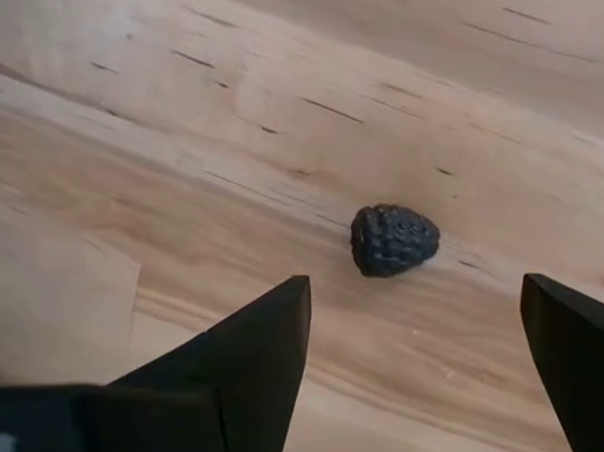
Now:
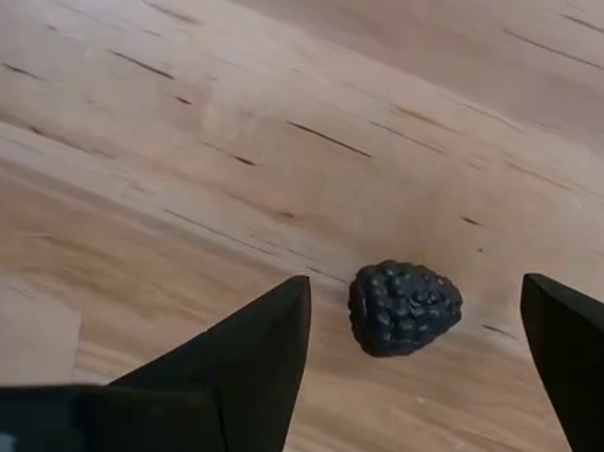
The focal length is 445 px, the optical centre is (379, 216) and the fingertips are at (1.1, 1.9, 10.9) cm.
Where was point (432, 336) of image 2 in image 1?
[416, 260]
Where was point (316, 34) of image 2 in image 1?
[320, 31]
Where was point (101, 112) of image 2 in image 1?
[160, 96]
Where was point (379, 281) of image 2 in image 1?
[372, 215]
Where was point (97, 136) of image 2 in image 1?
[157, 115]
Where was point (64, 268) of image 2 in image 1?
[129, 225]
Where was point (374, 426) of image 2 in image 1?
[377, 358]
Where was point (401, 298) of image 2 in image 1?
[389, 225]
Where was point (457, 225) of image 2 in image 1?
[434, 175]
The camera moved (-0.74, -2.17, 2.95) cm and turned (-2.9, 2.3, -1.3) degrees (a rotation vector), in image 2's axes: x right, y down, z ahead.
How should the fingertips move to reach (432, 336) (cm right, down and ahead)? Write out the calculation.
Match in image 1: (416, 260)
Lens distortion: small
With the camera's turn undone = (416, 260) rotated by (2.9, -2.3, 1.3) degrees = (397, 238)
Disparity in y = 238 - 336 = -98 px
Pixels from centre = 238 - 216 = 22 px
Depth = (focal length * move down - pixels from centre * move ahead) / disparity = (445 * (-2.17) - 22 * 2.95) / (-98) = (-965.65 - 64.9) / (-98) = -1030.55 / (-98) = 10.5 cm
Right of the camera = (x - centre x) * depth / focal length = (432 - 379) * 10.5 / 445 = 1.3 cm
Down from the camera = (y - centre y) * depth / focal length = (336 - 216) * 10.5 / 445 = 2.8 cm
Offset = (right, down, depth) - fingertips = (1.3, 2.8, 10.5) - (1.1, 1.9, 10.9) = (0.2, 0.9, -0.4) cm
If I closed now, would that point be between the fingertips? yes
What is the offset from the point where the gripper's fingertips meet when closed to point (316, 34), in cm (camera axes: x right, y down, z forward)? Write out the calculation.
Match in image 1: (320, 31)
Lens distortion: small
With the camera's turn undone = (320, 31) rotated by (2.9, -2.3, 1.3) degrees = (305, 1)
Disparity in y = 1 - 34 = -33 px
Pixels from centre = 1 - 216 = -215 px
Depth = (focal length * move down - pixels from centre * move ahead) / disparity = (445 * (-2.17) - (-215) * 2.95) / (-33) = (-965.65 - (-634.25)) / (-33) = -331.4 / (-33) = 10.0 cm
Right of the camera = (x - centre x) * depth / focal length = (316 - 379) * 10.0 / 445 = -1.4 cm
Down from the camera = (y - centre y) * depth / focal length = (34 - 216) * 10.0 / 445 = -4.1 cm
Offset = (right, down, depth) - fingertips = (-1.4, -4.1, 10.0) - (1.1, 1.9, 10.9) = (-2.5, -6.0, -0.9) cm
If I closed now, would that point be between the fingertips? no
